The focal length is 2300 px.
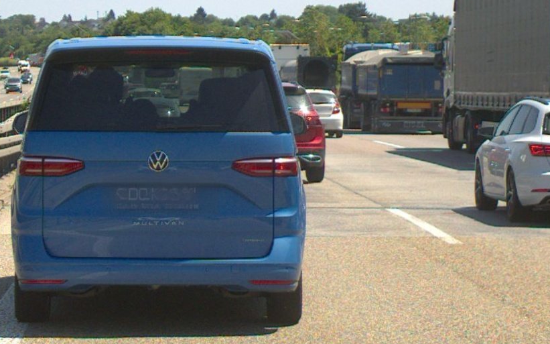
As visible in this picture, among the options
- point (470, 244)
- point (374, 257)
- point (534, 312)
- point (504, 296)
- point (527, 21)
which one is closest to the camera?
point (534, 312)

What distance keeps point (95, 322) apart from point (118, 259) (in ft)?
4.58

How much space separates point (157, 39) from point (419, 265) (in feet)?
20.6

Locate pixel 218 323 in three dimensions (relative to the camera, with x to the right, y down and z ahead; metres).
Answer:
(-0.38, 0.99, 15.16)

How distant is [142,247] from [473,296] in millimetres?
3947

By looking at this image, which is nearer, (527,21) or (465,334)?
(465,334)

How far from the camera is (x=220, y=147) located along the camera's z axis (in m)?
13.9

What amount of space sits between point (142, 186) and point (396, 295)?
399 cm

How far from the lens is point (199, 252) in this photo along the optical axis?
1397 cm

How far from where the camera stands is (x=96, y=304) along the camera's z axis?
14.6 m

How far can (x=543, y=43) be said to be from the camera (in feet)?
154

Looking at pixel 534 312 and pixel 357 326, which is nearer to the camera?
pixel 357 326

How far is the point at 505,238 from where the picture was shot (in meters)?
23.5

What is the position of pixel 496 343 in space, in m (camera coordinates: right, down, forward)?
(1.35, 1.04, 14.11)

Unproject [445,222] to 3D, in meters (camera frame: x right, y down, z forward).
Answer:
(1.91, 0.56, 25.76)

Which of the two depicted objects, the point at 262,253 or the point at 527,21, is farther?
the point at 527,21

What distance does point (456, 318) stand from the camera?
15633mm

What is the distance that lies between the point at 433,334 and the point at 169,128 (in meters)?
2.17

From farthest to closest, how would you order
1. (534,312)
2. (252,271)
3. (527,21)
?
(527,21) > (534,312) > (252,271)

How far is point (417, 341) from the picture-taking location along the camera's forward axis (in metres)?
14.2

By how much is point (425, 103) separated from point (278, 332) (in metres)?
62.7

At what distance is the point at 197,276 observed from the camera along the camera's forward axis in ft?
45.6

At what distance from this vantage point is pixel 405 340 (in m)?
14.1
